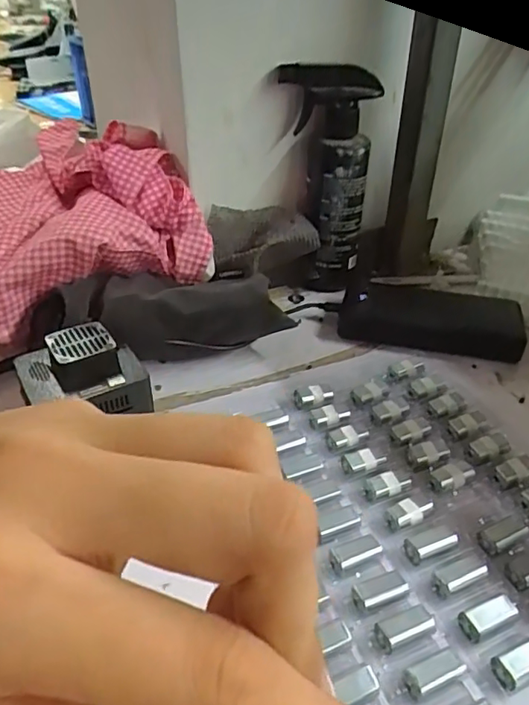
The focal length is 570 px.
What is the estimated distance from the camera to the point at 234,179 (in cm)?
49.3

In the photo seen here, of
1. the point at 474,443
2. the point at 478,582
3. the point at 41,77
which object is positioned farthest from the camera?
the point at 41,77

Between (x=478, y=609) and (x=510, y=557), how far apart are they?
4.3cm

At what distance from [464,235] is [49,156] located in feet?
1.57

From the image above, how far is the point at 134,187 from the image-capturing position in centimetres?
48.3

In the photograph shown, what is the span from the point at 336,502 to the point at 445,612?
0.09 metres

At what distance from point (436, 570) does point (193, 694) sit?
258 millimetres

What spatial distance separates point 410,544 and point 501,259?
0.38m

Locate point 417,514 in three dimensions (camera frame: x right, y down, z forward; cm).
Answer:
(9.2, 9.7, 33.9)

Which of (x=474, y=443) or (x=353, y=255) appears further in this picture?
(x=353, y=255)

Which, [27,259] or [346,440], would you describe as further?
[27,259]

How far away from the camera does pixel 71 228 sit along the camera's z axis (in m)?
0.44

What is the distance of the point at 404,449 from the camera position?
0.38 m

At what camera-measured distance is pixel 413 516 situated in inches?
13.28

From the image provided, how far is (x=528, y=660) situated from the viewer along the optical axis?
0.27 m

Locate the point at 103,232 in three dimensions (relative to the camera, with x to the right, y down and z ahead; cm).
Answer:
(-12.7, -9.4, 44.4)

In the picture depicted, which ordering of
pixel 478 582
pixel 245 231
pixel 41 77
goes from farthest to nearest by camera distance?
pixel 41 77
pixel 245 231
pixel 478 582

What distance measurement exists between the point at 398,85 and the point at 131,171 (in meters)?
0.26

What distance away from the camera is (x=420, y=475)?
36.6 cm

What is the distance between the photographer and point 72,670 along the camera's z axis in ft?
0.27

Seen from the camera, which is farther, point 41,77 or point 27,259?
point 41,77

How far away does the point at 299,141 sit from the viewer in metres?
0.52

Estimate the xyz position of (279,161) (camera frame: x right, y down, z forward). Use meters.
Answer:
(0.014, -0.180, 0.534)
